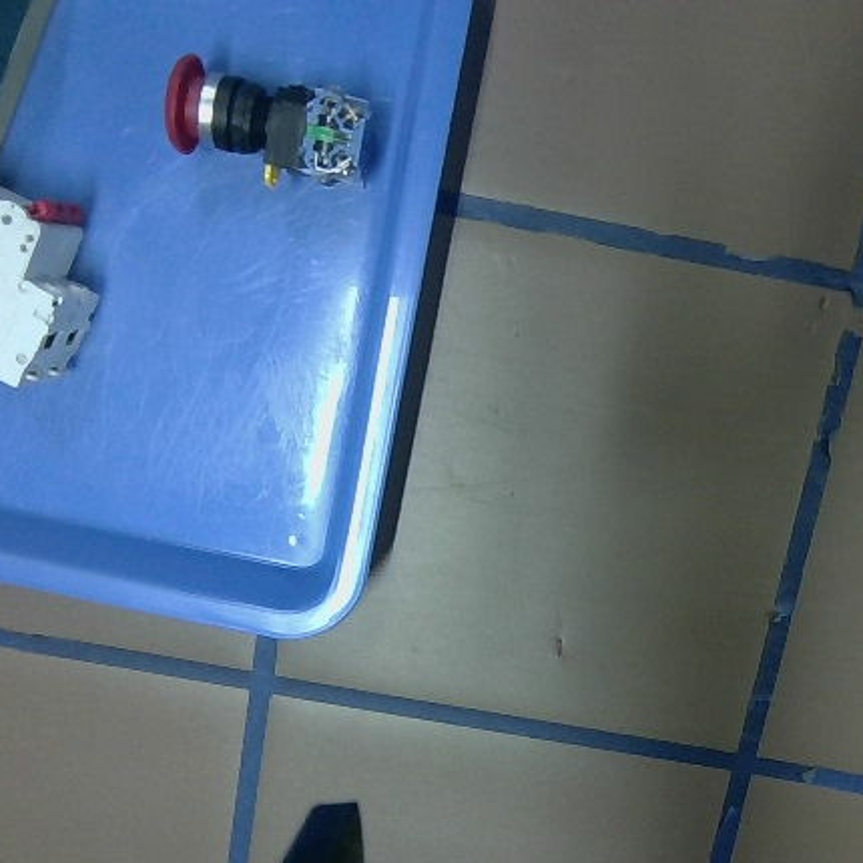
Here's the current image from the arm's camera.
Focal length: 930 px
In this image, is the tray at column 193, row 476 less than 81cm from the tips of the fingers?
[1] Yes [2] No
1
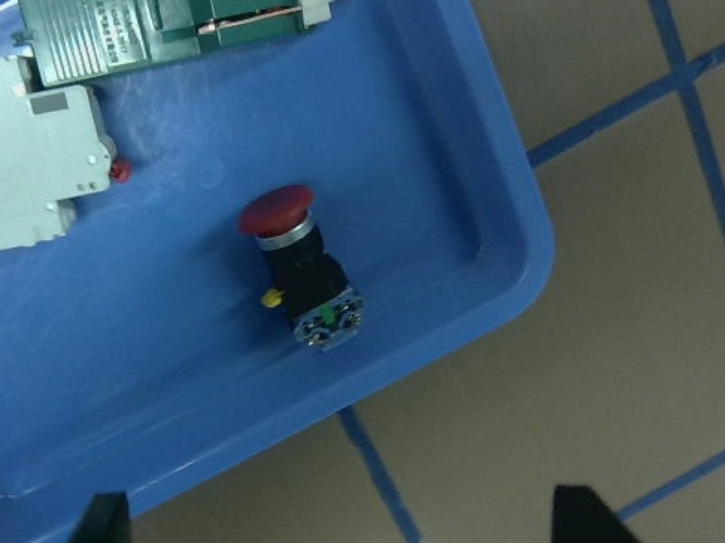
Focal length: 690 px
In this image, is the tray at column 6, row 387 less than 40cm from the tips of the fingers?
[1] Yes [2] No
1
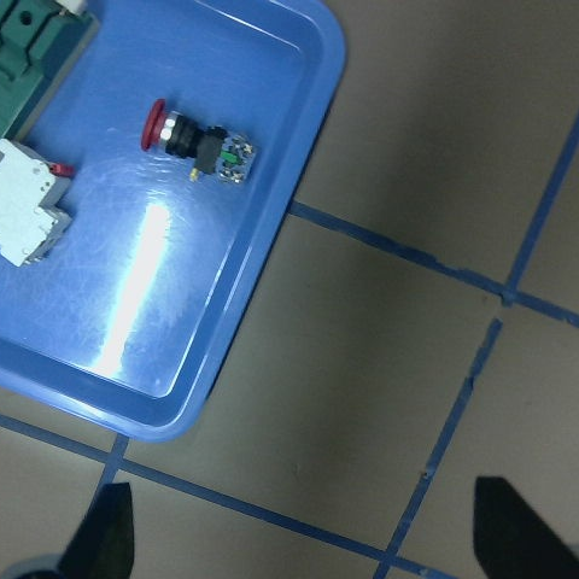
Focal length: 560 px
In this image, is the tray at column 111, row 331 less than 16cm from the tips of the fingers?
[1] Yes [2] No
2
